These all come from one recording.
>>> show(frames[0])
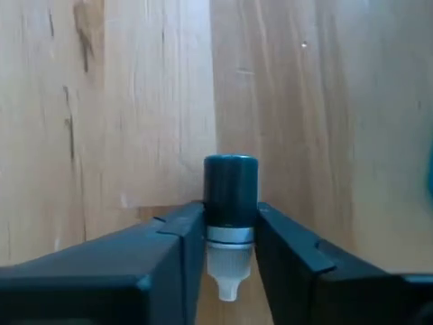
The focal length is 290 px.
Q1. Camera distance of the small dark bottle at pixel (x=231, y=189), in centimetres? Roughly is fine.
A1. 10 cm.

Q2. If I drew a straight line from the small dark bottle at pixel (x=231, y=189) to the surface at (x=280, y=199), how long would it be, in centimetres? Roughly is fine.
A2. 3 cm.

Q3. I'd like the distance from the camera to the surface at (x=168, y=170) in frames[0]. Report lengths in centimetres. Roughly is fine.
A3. 12 cm.

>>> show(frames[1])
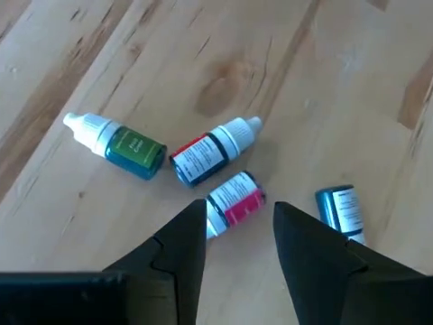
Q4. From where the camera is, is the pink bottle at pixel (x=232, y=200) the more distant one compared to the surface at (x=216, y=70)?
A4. No.

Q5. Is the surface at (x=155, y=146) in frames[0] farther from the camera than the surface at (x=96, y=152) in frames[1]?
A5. No.

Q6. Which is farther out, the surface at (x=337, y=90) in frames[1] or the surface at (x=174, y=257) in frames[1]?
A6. The surface at (x=337, y=90) in frames[1].

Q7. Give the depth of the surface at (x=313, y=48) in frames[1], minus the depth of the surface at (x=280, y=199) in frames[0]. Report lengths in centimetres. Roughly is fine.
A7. 6 cm.

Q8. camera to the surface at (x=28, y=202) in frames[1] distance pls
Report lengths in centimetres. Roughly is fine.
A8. 14 cm.

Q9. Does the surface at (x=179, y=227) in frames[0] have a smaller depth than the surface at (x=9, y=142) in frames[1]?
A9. Yes.

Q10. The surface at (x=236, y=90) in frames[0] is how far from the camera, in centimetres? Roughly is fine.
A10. 12 cm.

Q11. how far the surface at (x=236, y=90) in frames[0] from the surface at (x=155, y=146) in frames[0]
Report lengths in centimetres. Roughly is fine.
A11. 4 cm.

